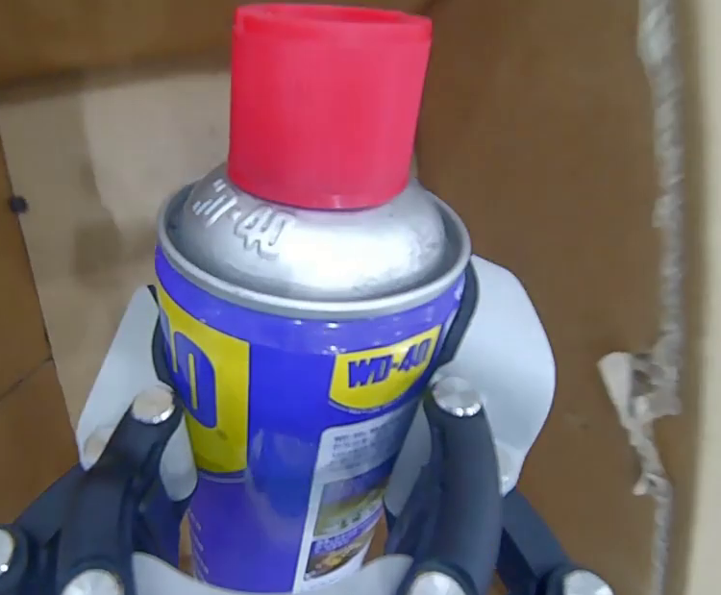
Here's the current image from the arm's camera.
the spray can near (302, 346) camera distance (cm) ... 7.6
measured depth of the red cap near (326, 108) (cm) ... 7.1
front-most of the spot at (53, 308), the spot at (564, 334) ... spot at (564, 334)
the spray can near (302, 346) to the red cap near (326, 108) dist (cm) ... 3.8
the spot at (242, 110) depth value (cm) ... 7.7
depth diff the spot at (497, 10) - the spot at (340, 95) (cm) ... 10.1
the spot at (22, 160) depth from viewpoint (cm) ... 20.5
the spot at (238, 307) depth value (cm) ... 7.5
